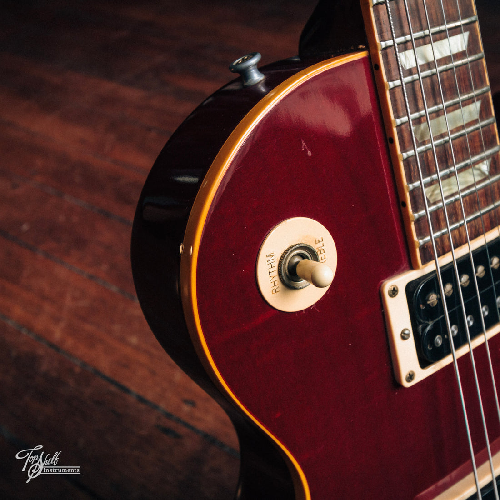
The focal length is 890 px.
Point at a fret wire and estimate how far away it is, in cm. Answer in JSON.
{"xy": [427, 31], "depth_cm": 45.0}
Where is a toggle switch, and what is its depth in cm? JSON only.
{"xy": [295, 264], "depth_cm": 42.7}
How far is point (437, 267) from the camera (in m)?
0.47
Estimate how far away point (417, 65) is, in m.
0.44
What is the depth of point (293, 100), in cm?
41.7
